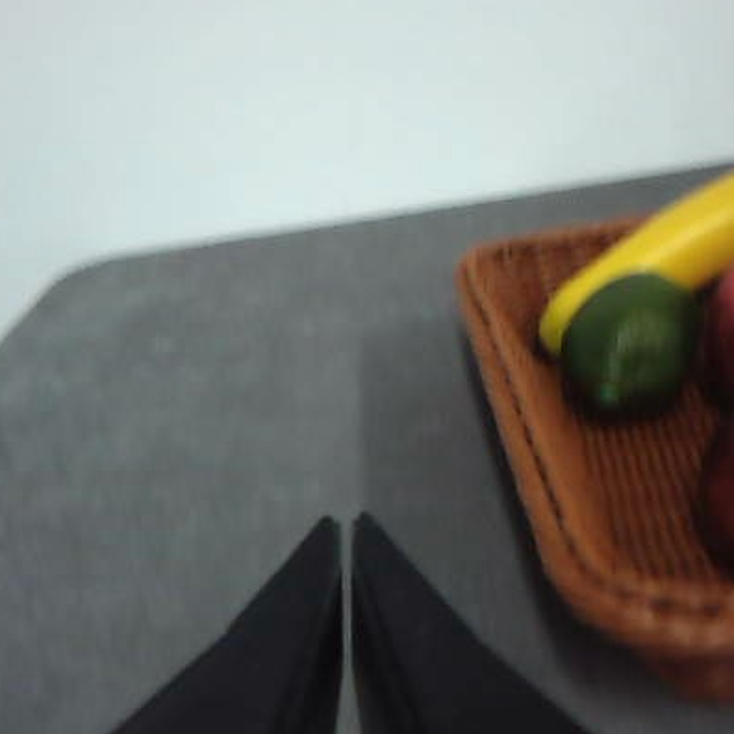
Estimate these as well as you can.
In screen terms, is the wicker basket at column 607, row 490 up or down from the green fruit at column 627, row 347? down
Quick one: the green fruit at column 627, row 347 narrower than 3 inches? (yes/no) Yes.
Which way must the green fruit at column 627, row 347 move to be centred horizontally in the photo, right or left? left
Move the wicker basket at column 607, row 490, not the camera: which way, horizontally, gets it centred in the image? left
